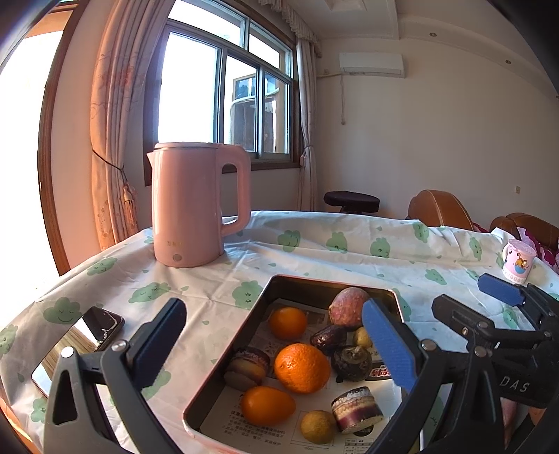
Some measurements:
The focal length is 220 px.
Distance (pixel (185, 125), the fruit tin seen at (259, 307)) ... 51.4in
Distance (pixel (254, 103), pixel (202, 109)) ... 24.8in
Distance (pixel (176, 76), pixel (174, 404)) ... 58.0in
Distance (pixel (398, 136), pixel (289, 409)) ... 103.9in
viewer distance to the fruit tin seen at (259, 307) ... 8.3in
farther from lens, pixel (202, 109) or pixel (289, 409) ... pixel (202, 109)
